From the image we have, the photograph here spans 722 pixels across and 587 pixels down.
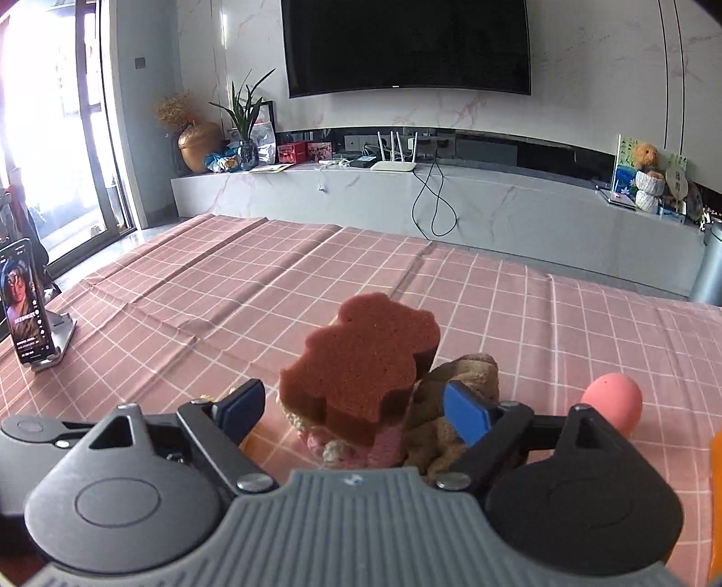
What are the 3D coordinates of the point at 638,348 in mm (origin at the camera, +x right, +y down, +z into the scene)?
(301, 47, 266)

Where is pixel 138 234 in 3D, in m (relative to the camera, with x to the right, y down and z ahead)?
(-1.690, -0.545, 2.195)

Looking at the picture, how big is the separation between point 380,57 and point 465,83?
1.329 feet

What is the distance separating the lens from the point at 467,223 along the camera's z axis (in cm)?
134.1

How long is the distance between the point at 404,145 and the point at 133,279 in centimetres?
135.7

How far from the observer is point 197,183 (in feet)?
6.546

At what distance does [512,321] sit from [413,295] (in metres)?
0.117

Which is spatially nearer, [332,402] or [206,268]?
[332,402]

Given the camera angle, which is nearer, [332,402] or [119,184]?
[332,402]

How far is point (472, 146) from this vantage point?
4.536 ft

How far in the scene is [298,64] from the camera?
55.40 inches

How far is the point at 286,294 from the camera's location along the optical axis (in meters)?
0.410

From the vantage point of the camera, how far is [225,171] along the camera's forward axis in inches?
73.98

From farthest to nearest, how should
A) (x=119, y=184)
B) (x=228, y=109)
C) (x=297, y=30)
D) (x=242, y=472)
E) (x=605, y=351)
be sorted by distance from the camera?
(x=119, y=184)
(x=228, y=109)
(x=297, y=30)
(x=605, y=351)
(x=242, y=472)

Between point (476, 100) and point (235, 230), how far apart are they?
4.099ft

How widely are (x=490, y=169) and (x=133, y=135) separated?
2.421 meters

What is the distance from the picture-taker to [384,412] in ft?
0.588

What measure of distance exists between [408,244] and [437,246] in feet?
0.146

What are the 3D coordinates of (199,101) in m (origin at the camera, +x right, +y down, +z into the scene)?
(-1.134, -1.464, 1.939)

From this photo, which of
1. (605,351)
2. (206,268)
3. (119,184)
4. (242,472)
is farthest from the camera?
(119,184)

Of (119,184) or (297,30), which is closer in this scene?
(297,30)

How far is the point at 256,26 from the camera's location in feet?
4.728

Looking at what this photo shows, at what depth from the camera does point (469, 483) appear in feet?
0.191
